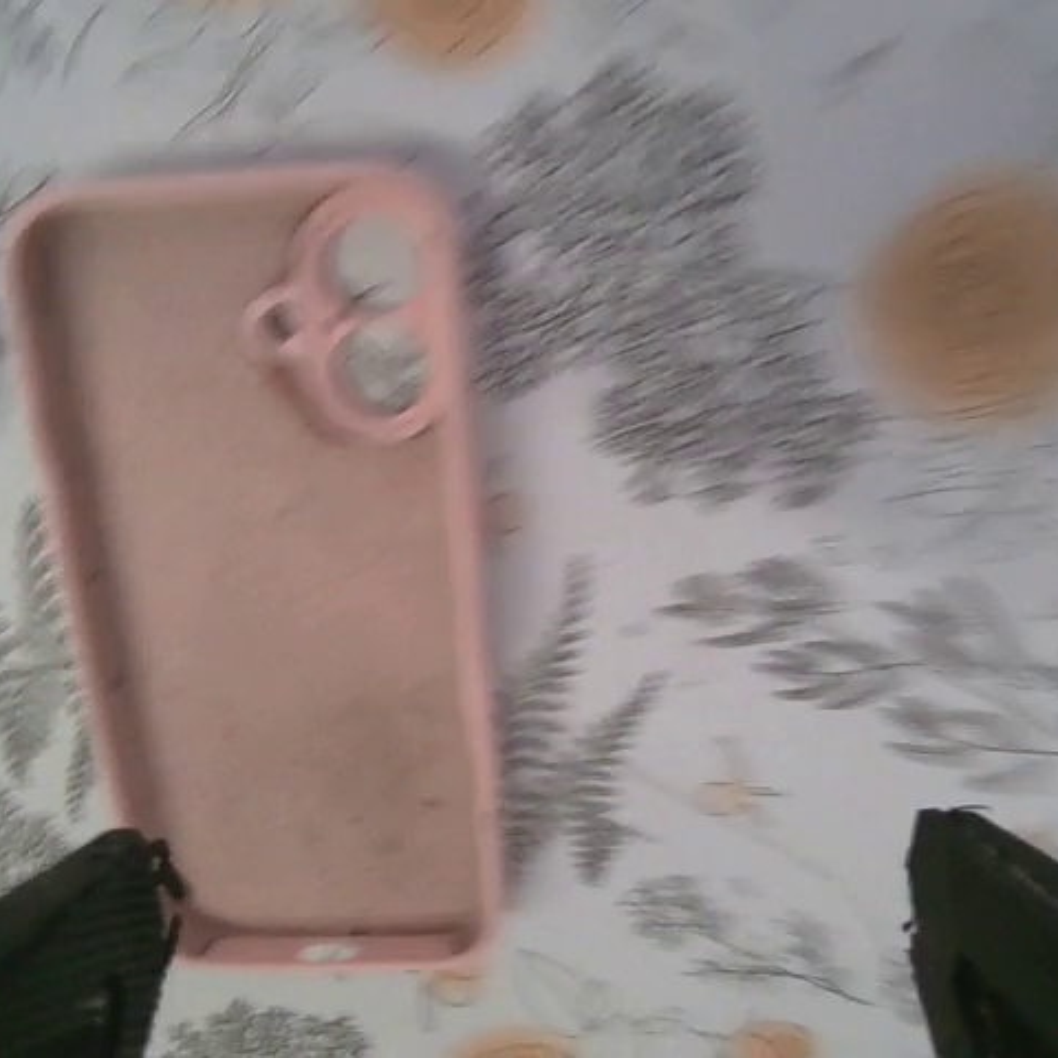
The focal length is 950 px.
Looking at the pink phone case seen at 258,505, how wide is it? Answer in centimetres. about 7.8 cm
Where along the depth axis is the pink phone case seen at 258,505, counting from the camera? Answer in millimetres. about 176 mm
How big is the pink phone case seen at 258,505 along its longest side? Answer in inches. about 6.2 in
